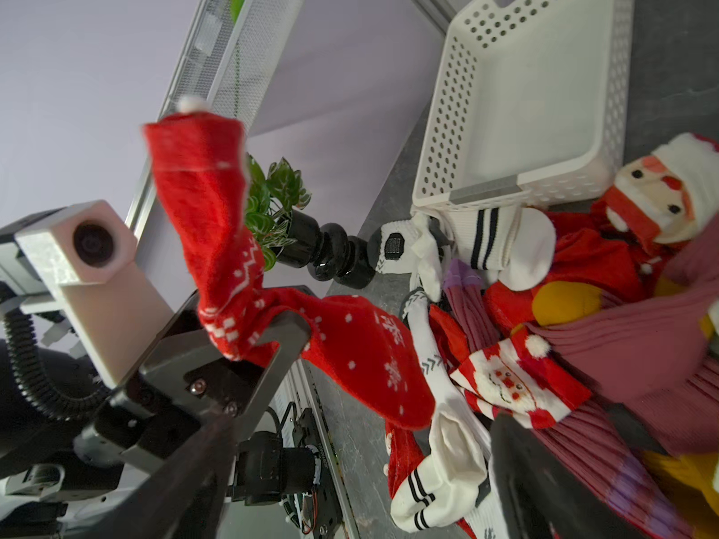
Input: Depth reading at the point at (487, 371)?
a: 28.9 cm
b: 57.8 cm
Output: a
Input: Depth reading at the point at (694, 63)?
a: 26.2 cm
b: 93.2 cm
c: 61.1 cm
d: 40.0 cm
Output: a
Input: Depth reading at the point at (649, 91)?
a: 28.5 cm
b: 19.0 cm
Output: a
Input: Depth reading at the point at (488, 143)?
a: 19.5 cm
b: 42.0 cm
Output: b
